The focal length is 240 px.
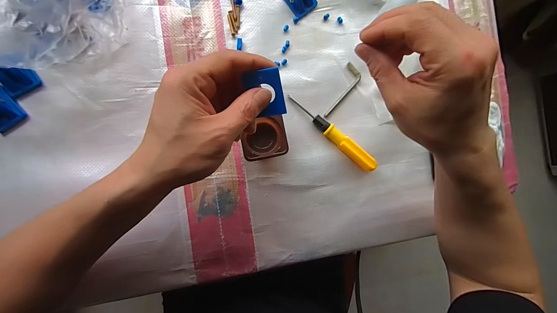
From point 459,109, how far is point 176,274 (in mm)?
329

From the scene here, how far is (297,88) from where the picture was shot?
31.8 cm

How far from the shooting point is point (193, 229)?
0.30m

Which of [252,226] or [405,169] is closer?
[252,226]

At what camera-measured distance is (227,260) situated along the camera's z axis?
298 millimetres

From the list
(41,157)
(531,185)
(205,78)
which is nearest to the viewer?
(205,78)

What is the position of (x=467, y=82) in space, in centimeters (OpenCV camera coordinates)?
(12.2, -4.8, 15.7)

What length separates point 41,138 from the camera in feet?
0.93

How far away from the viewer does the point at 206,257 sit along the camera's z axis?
11.61 inches

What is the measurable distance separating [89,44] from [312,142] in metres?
0.28

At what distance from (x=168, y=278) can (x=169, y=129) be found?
0.21m

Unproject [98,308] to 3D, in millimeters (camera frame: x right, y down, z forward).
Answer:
(-726, 612, 981)

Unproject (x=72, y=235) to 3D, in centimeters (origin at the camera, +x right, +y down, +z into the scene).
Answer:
(-15.8, 6.1, 18.7)

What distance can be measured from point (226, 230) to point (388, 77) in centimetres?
24.0

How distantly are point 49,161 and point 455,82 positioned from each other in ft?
1.33

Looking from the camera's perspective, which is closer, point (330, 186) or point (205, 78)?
point (205, 78)

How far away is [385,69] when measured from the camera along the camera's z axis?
19.8cm

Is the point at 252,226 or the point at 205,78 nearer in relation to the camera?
the point at 205,78

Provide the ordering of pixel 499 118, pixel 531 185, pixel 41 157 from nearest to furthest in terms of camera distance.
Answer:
pixel 41 157
pixel 499 118
pixel 531 185

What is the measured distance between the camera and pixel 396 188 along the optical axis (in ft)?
1.09

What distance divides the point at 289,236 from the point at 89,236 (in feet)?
0.68

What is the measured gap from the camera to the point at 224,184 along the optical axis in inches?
11.85

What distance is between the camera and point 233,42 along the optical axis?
0.31 metres
